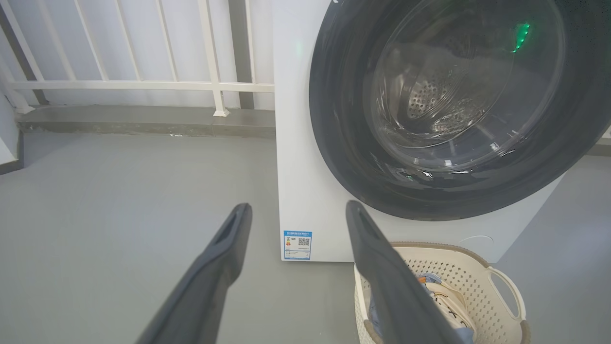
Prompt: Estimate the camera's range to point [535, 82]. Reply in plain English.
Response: It's 0.376 meters away.

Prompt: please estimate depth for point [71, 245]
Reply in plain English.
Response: Around 0.620 meters.

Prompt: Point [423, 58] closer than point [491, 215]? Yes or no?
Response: Yes

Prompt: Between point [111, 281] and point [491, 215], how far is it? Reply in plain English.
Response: ~0.866 meters

